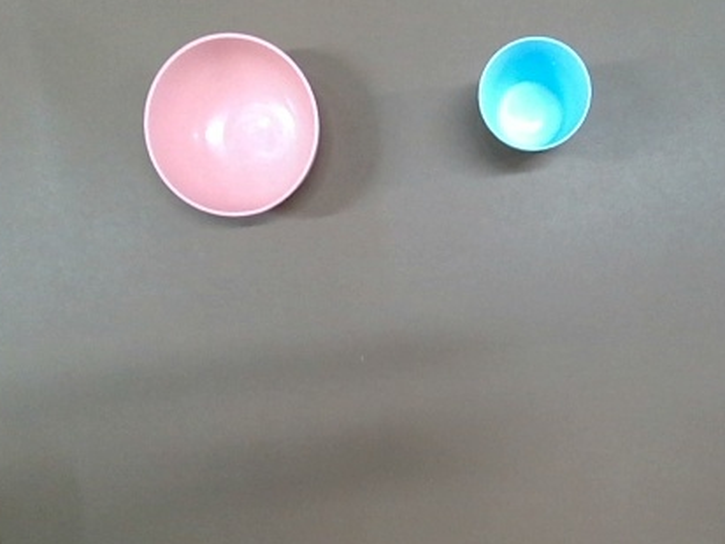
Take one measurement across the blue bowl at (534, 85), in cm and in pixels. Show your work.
Actual size ~ 8.7 cm
Edge pixels: (535, 37), (535, 150)
Apparent size = 150 - 37 = 113 px
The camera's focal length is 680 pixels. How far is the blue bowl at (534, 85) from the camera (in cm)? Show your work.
Depth = focal length * actual size / apparent size = 680 * 8.7 / 113 = 52.4 cm
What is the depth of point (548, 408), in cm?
56.7
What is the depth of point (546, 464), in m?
0.573
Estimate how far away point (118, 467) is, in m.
0.602
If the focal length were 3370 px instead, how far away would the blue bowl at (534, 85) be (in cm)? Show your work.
Depth = focal length * actual size / apparent size = 3370 * 8.7 / 113 = 259.5 cm
